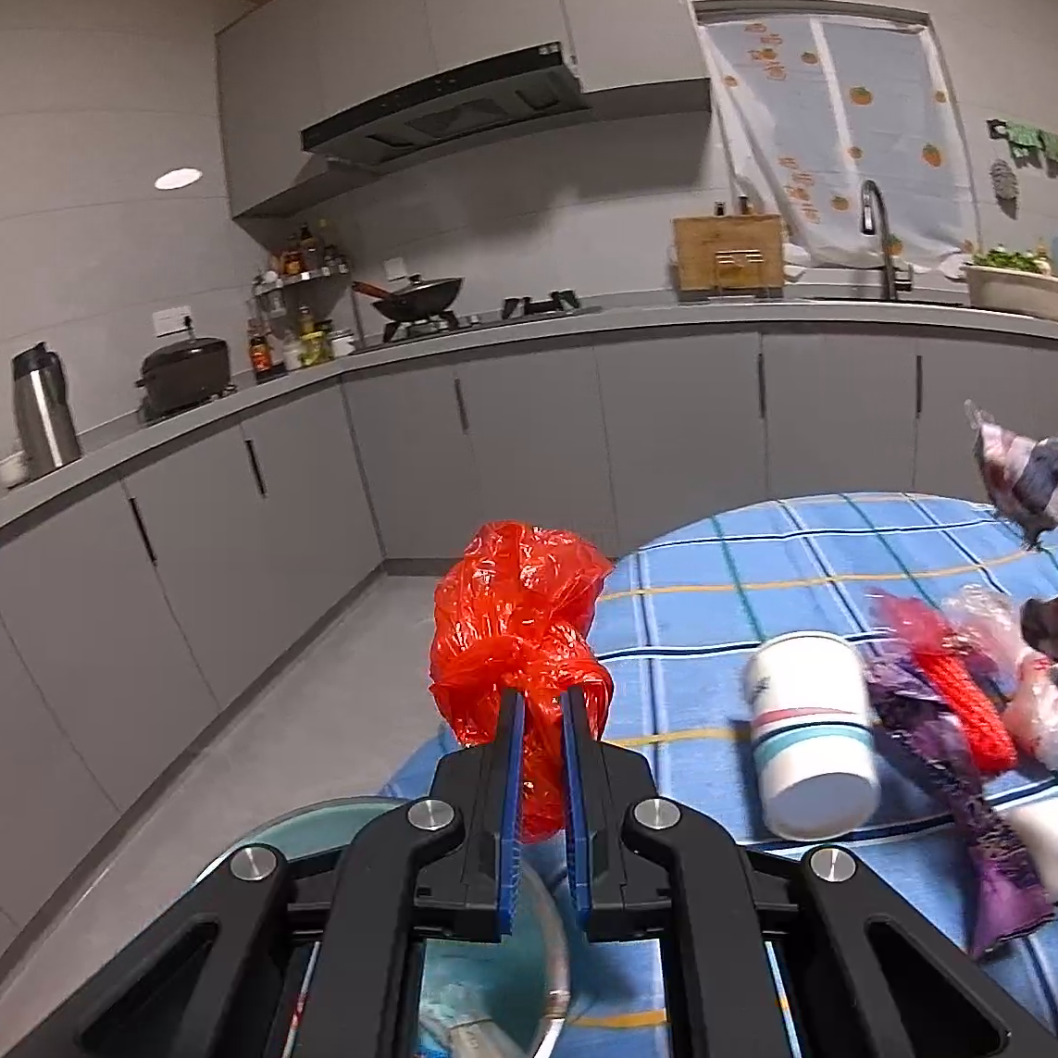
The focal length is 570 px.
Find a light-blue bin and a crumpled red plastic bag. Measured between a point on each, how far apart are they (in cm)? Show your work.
Light-blue bin: pixel (481, 1020), depth ≈ 32.0 cm
Crumpled red plastic bag: pixel (514, 621), depth ≈ 14.8 cm
Gap in the image plane ≈ 32.2 cm
Depth gap = 32.0 - 14.8 = 17.2 cm
Straight-line distance = sqrt(gap in the image plane^2 + depth gap^2) = sqrt(32.2^2 + 17.2^2) = 36.5 cm
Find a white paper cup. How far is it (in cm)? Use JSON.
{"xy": [813, 732], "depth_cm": 21.9}
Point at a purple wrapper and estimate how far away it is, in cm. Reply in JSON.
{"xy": [952, 790], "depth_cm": 21.4}
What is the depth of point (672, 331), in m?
1.332
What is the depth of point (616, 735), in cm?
30.8
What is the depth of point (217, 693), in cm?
124.5
